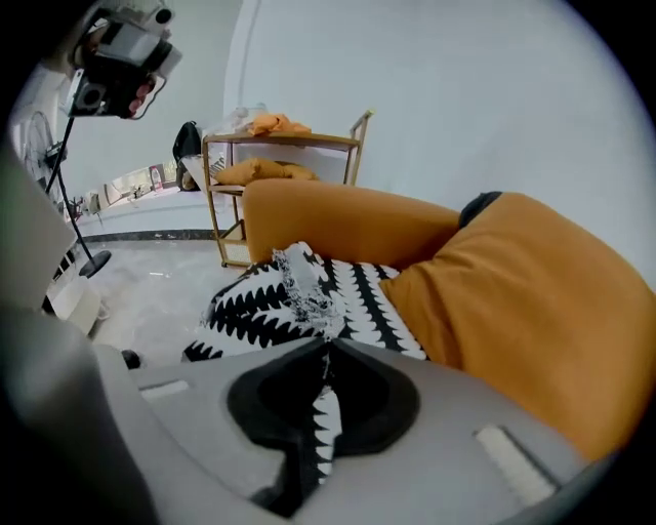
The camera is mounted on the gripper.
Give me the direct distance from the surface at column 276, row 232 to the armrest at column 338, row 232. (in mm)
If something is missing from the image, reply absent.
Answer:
140
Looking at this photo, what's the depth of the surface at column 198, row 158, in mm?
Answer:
679
